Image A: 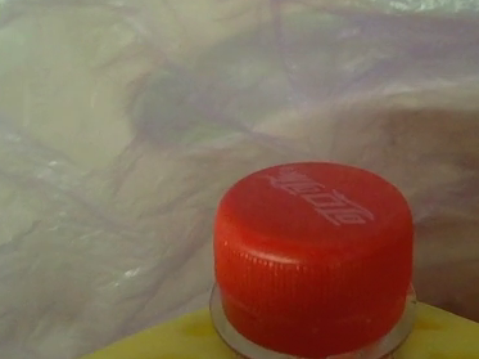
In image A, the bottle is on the right.
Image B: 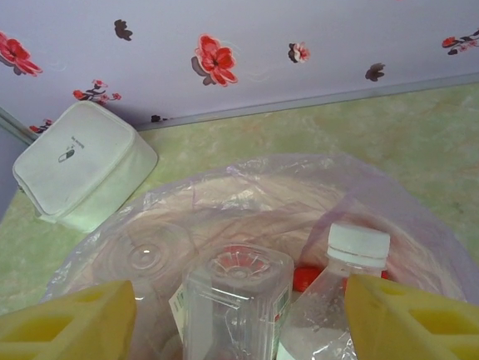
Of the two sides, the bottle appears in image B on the right.
